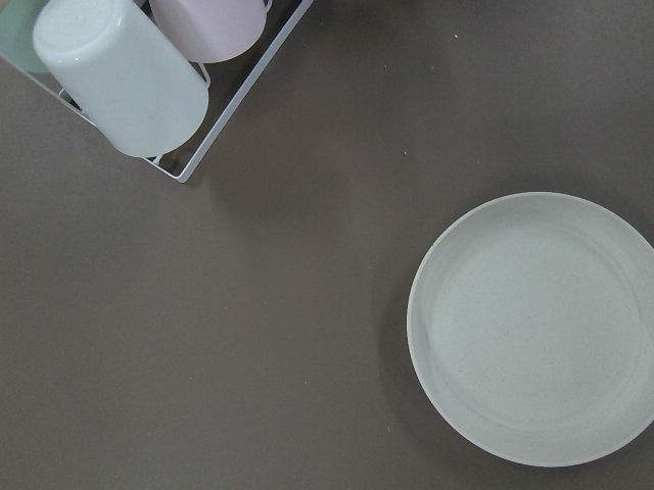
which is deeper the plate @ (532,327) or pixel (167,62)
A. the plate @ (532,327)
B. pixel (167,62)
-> A. the plate @ (532,327)
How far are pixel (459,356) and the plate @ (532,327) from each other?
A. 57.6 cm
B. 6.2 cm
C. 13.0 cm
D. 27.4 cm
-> B. 6.2 cm
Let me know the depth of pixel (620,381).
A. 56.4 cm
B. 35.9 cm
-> B. 35.9 cm
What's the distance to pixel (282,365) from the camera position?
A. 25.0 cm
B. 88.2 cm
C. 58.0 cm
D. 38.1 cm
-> D. 38.1 cm
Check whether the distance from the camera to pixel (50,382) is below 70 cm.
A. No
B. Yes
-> B. Yes
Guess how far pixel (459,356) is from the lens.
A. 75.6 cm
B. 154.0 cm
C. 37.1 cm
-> C. 37.1 cm
